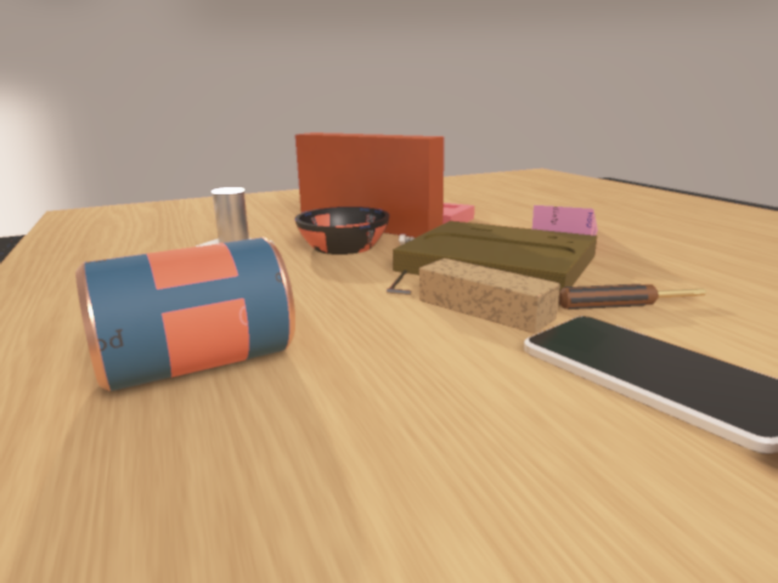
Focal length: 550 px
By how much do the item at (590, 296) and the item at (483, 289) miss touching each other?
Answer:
17 mm
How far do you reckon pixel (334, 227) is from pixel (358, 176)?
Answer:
130 mm
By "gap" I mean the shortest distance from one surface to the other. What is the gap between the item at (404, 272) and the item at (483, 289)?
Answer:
14 mm
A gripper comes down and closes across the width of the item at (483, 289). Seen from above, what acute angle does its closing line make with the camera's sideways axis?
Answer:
48 degrees
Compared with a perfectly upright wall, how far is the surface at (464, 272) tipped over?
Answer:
88 degrees
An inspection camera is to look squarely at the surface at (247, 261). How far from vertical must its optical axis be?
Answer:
34 degrees
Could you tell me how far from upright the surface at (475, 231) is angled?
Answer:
88 degrees
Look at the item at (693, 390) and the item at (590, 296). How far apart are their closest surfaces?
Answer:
23 mm
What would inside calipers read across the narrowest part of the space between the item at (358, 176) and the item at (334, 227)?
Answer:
19 mm
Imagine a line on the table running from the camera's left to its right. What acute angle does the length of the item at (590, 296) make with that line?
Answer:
4 degrees
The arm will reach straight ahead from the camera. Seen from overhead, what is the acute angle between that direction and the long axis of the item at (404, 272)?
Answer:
17 degrees
